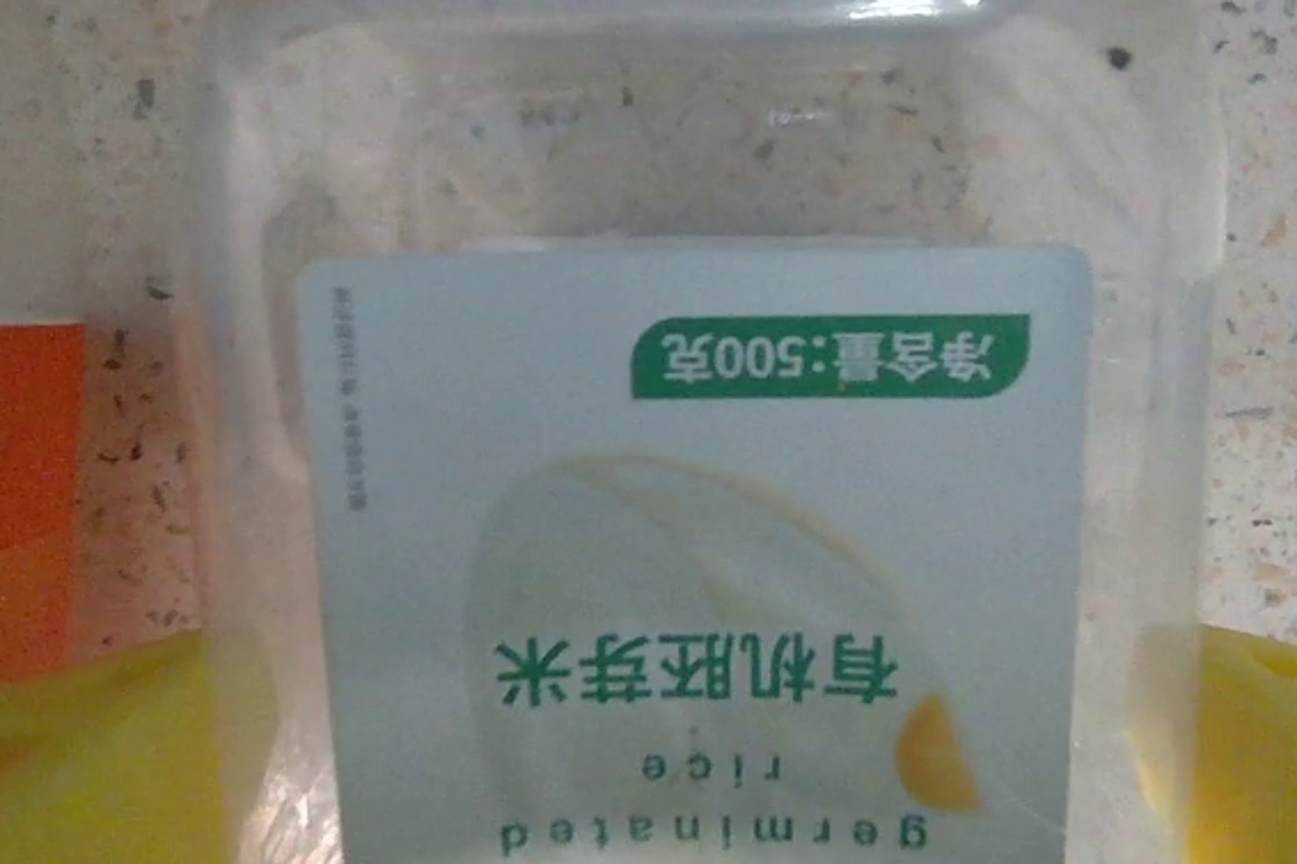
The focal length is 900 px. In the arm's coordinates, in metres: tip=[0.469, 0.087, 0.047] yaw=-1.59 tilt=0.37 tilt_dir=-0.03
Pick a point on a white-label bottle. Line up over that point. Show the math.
White-label bottle: pixel (693, 466)
Where the gripper would land: (697, 670)
Error right in the picture ≈ -0.001 m
Error up in the picture ≈ 0.027 m
Picture right, in the arm's axes = (cos(yaw), sin(yaw)) = (cos(-1.59), sin(-1.59)) = (-0.019, -1.000)
Picture up, in the arm's axes = (-sin(yaw), cos(yaw)) = (1.000, -0.019)
Move = error right × picture right + error up × picture up = -0.001 × (-0.019, -1.000) + 0.027 × (1.000, -0.019) = (0.027, 0.000) m
New position = tip + move = (0.469, 0.087) + (0.027, 0.000) = (0.496, 0.087) m
Distance to move = √(0.027² + 0.000²) = 0.027 m
Lined up to begin with (within 0.02 m)? 0.027 ≥ 0.02, so no
